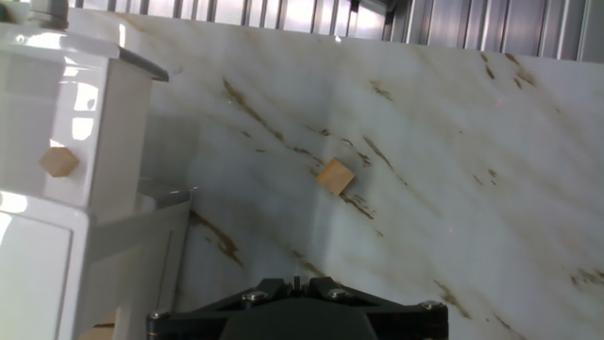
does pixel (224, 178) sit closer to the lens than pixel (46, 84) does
no
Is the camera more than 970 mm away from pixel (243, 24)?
no
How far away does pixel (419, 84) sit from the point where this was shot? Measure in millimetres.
460 mm
